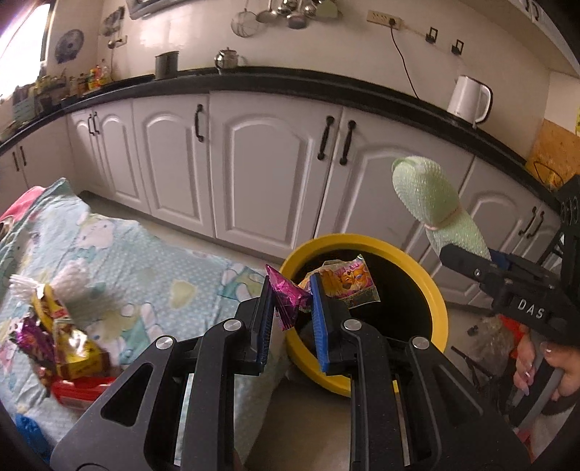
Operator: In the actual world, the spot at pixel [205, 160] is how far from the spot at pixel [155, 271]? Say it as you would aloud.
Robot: fifty-seven centimetres
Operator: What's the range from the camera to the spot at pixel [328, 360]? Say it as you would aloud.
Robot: seven centimetres
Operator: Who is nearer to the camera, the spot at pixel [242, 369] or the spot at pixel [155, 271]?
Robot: the spot at pixel [242, 369]
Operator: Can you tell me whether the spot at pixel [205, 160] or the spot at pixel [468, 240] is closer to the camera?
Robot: the spot at pixel [468, 240]
